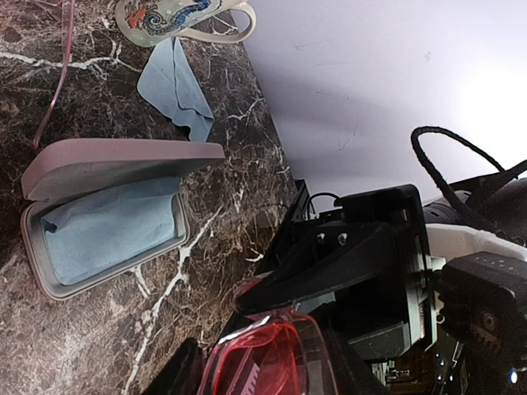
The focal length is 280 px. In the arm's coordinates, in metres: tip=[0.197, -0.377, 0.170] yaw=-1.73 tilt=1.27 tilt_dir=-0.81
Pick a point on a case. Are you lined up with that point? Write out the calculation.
Case: pixel (76, 168)
Where the gripper would land if lowered straight down: (238, 347)
Gap right in the picture ≈ -0.046 m
Gap up in the picture ≈ 0.078 m
Picture right, in the arm's axes = (cos(yaw), sin(yaw)) = (cos(-1.73), sin(-1.73)) = (-0.159, -0.987)
Picture up, in the arm's axes = (-sin(yaw), cos(yaw)) = (0.987, -0.159)
Move = gap right × picture right + gap up × picture up = -0.046 × (-0.159, -0.987) + 0.078 × (0.987, -0.159) = (0.084, 0.033) m
Target = tip + move = (0.197, -0.377) + (0.084, 0.033) = (0.281, -0.344) m
Length of the move = √(0.084² + 0.033²) = 0.090 m
Lined up (within 0.02 m)? 0.090 ≥ 0.02, so no
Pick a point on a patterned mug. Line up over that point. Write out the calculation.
Patterned mug: pixel (146, 22)
Where the gripper would land if lowered straight down: (238, 347)
Gap right in the picture ≈ -0.027 m
Gap up in the picture ≈ 0.280 m
Picture right, in the arm's axes = (cos(yaw), sin(yaw)) = (cos(-1.73), sin(-1.73)) = (-0.159, -0.987)
Picture up, in the arm's axes = (-sin(yaw), cos(yaw)) = (0.987, -0.159)
Move = gap right × picture right + gap up × picture up = -0.027 × (-0.159, -0.987) + 0.280 × (0.987, -0.159) = (0.281, -0.018) m
Target = tip + move = (0.197, -0.377) + (0.281, -0.018) = (0.478, -0.395) m
Length of the move = √(0.281² + (-0.018)²) = 0.282 m
Lined up before the move (within 0.02 m)? 0.282 ≥ 0.02, so no
